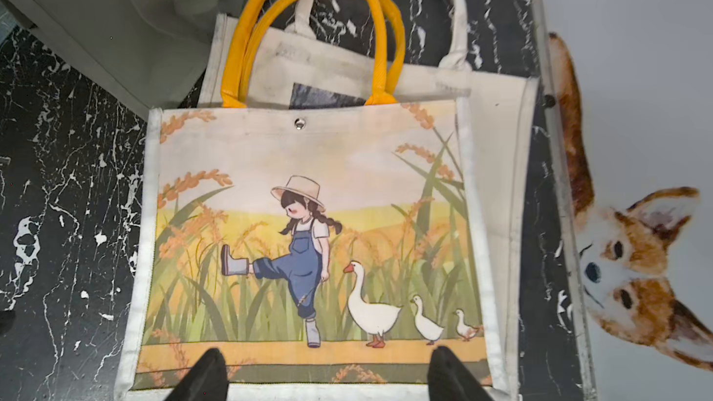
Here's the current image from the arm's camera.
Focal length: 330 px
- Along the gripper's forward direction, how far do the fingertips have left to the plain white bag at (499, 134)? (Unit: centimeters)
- Roughly 27 cm ahead of the tips.
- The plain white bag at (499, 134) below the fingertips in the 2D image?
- No.
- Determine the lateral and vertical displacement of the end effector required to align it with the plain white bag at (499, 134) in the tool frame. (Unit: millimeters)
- The gripper should go 179 mm right and 32 mm down.
